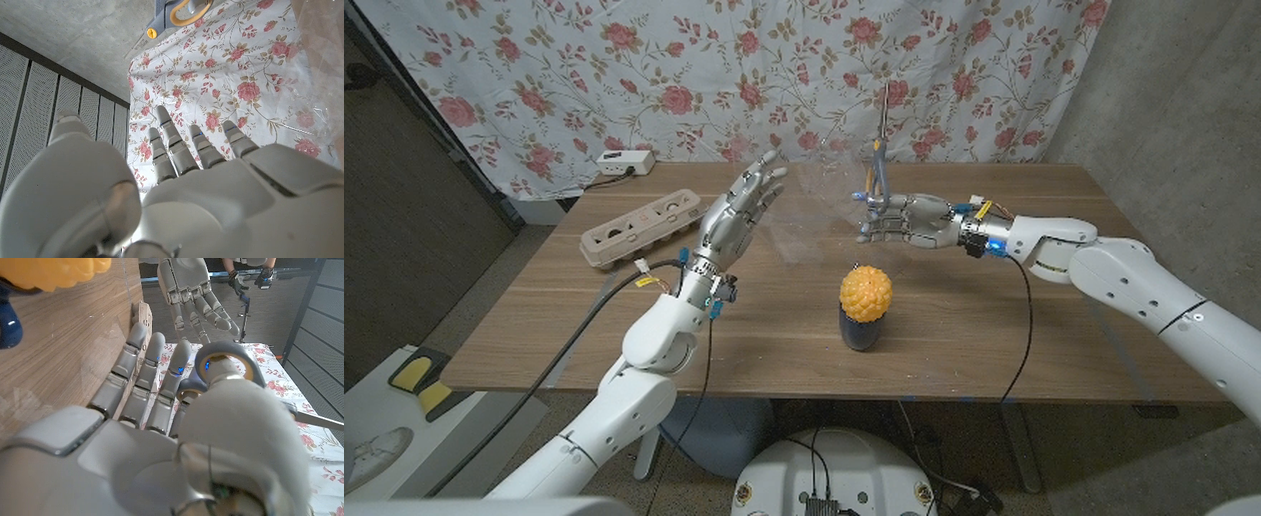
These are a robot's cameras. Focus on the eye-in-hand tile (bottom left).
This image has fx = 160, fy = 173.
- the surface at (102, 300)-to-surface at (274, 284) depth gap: 139.9 centimetres.
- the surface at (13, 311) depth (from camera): 13.1 centimetres.
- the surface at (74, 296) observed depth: 32.6 centimetres.
